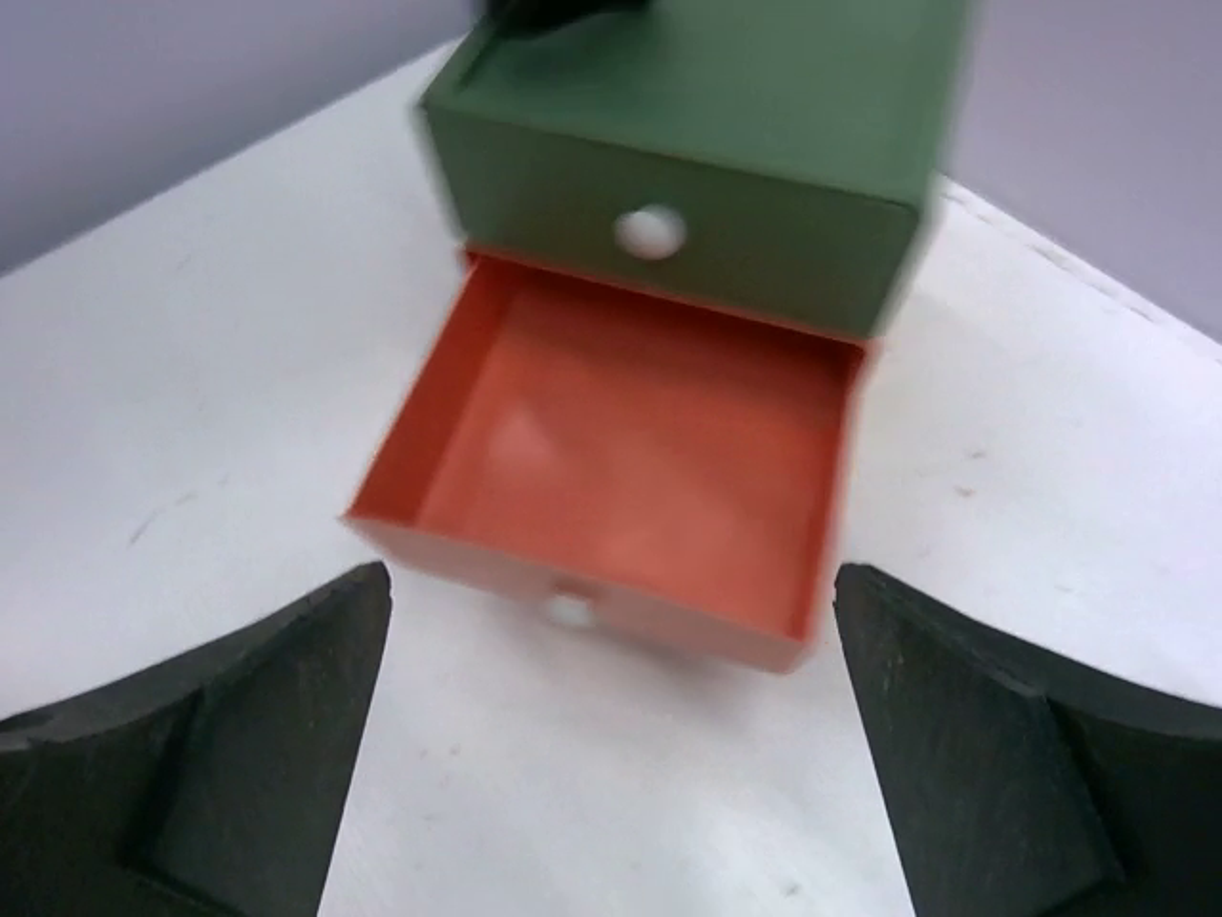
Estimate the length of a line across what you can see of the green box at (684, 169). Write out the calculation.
Physical span ≈ 18.0 cm
Edge pixels: (442, 169), (934, 169)
Apparent span = 934 - 442 = 492 px
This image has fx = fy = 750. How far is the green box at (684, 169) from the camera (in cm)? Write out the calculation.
Depth = focal length × physical span / apparent span = 750 × 18.0 / 492 = 27.4 cm
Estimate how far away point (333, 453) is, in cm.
45.5
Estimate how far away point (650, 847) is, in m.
0.347
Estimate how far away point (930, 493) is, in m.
0.429
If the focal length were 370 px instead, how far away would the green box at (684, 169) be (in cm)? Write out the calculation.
Depth = focal length × physical span / apparent span = 370 × 18.0 / 492 = 13.5 cm
